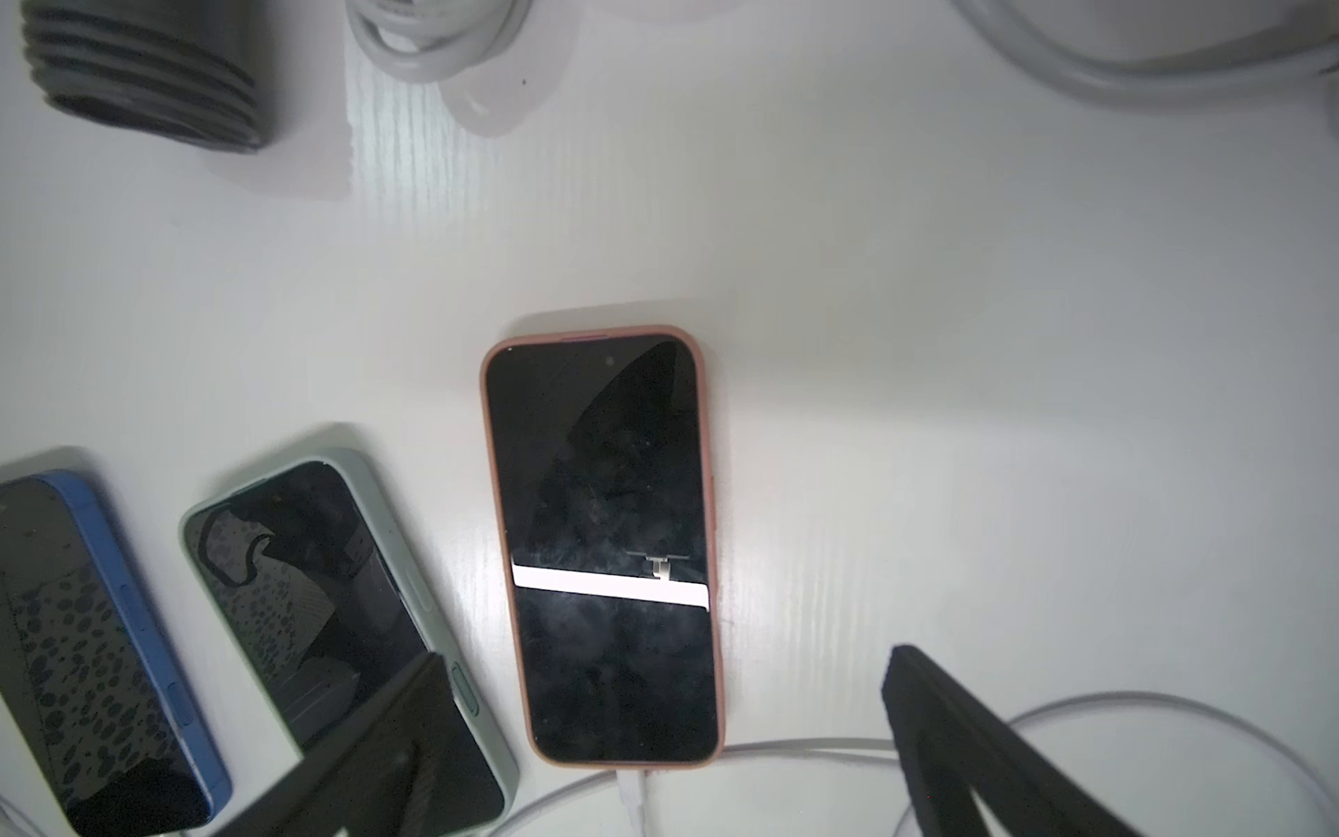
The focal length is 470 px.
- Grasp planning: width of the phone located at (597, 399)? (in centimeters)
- 7.3 cm
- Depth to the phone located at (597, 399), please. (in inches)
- 6.0 in
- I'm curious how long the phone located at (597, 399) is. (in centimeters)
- 14.7 cm
